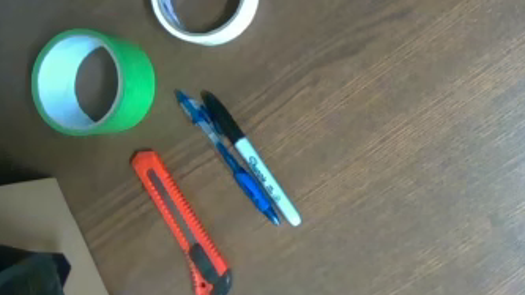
Prompt: To nudge the green-edged tape roll with the gripper, which way should the gripper head, right or left, from the camera's view?
Response: Left

Prompt: From the camera's view, is it false that the green-edged tape roll is to the left of the gripper?
Response: No

